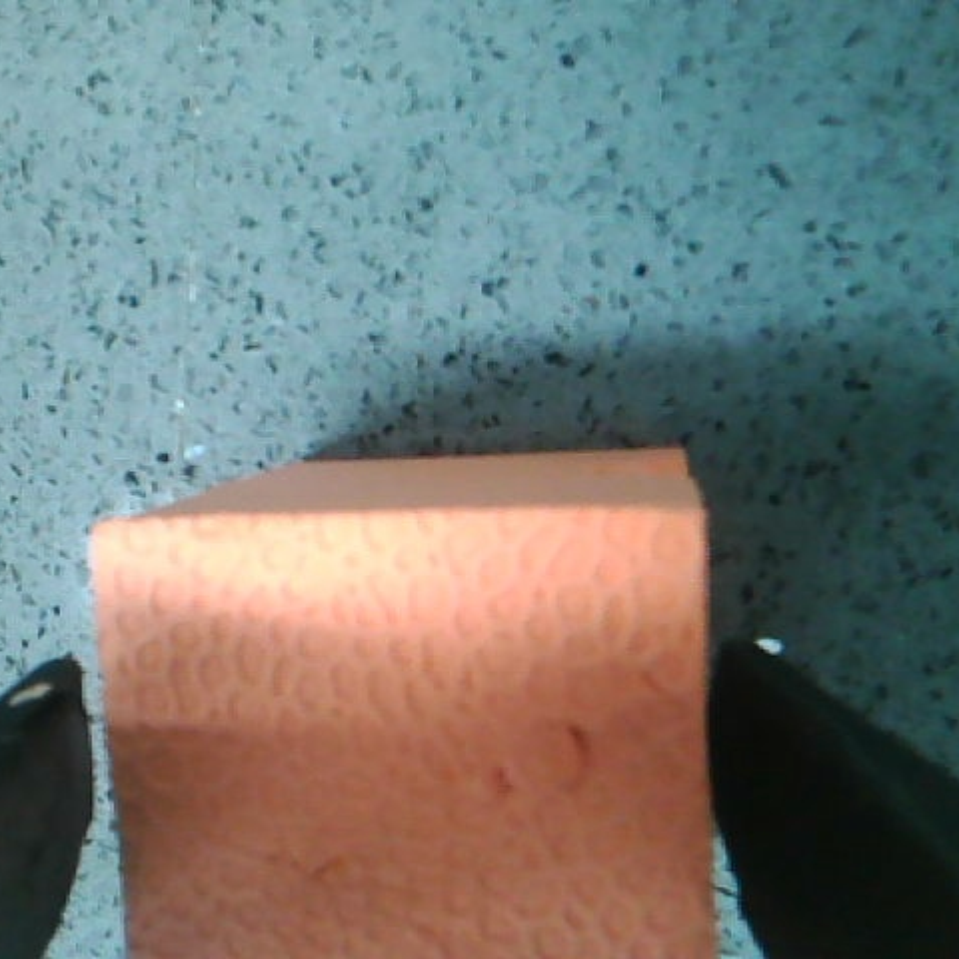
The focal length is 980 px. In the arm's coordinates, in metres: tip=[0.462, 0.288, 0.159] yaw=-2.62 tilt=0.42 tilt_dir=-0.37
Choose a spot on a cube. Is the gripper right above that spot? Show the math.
Cube: pixel (404, 698)
Going straight down, the gripper lands at: (420, 726)
Error right in the image ≈ 0.005 m
Error up in the image ≈ 0.011 m
Image right, in the arm's axes = (cos(yaw), sin(yaw)) = (cos(-2.62), sin(-2.62)) = (-0.867, -0.498)
Image up, in the arm's axes = (-sin(yaw), cos(yaw)) = (0.498, -0.867)
Move = error right × image right + error up × image up = 0.005 × (-0.867, -0.498) + 0.011 × (0.498, -0.867) = (0.001, -0.012) m
Goal = tip + move = (0.462, 0.288) + (0.001, -0.012) = (0.463, 0.276) m
Distance to move = √(0.001² + (-0.012)²) = 0.012 m
Lined up (within 0.02 m)? 0.012 < 0.02, so yes
